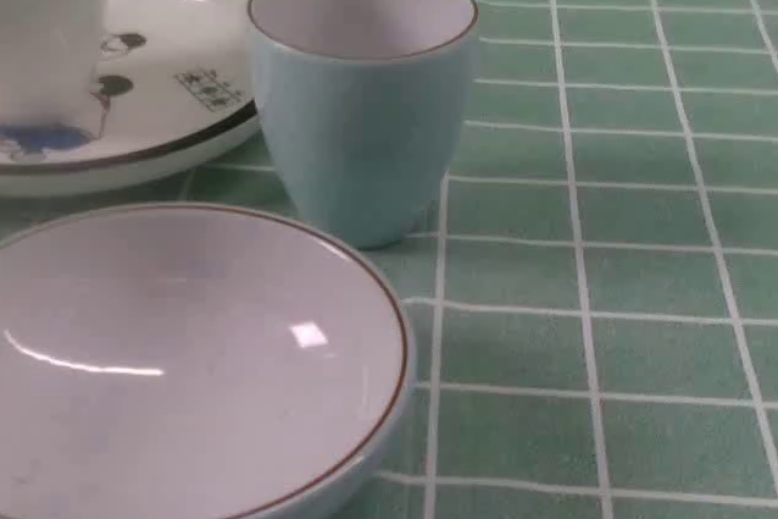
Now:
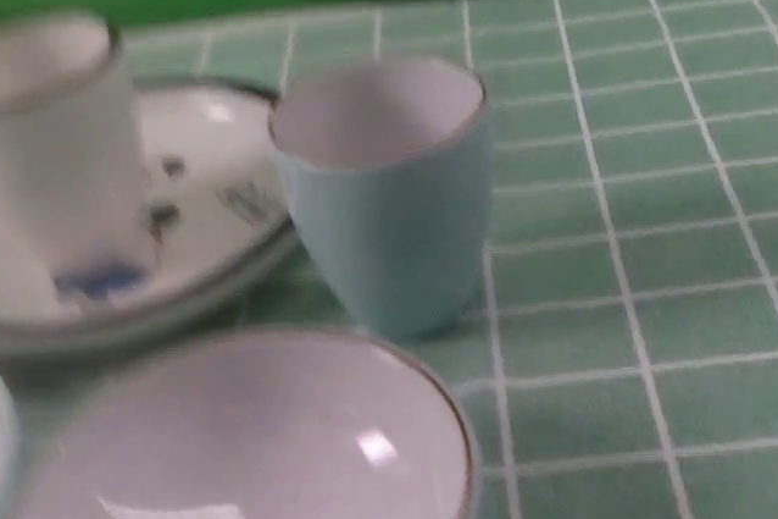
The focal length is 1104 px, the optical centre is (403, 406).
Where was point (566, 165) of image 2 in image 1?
[537, 109]
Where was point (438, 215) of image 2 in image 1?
[404, 116]
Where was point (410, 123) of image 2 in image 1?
[397, 27]
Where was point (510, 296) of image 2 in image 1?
[462, 223]
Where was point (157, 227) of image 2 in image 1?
[106, 94]
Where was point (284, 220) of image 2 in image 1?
[245, 107]
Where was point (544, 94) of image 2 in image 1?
[524, 38]
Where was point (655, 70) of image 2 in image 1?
[637, 33]
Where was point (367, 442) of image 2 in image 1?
[300, 330]
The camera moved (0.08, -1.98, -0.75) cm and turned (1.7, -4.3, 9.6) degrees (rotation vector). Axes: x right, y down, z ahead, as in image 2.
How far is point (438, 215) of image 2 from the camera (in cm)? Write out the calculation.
Same point in image 1: (404, 116)
Lens distortion: small
Corrected for the turn = (404, 116) rotated by (-1.7, 4.3, -9.6) degrees = (441, 147)
Disparity in y = 147 - 215 = -68 px
Pixels from centre = 147 - 406 = -259 px
Depth = (focal length * move down - pixels from centre * move ahead) / disparity = (1104 * (-1.98) - (-259) * (-0.75)) / (-68) = (-2185.92 - 194.25) / (-68) = -2380.17 / (-68) = 35.0 cm
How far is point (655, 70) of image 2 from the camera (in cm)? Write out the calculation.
Same point in image 1: (637, 33)
Lens distortion: small
Corrected for the turn = (637, 33) rotated by (-1.7, 4.3, -9.6) degrees = (658, 22)
Disparity in y = 22 - 70 = -48 px
Pixels from centre = 22 - 406 = -384 px
Depth = (focal length * move down - pixels from centre * move ahead) / disparity = (1104 * (-1.98) - (-384) * (-0.75)) / (-48) = (-2185.92 - 288) / (-48) = -2473.92 / (-48) = 51.5 cm
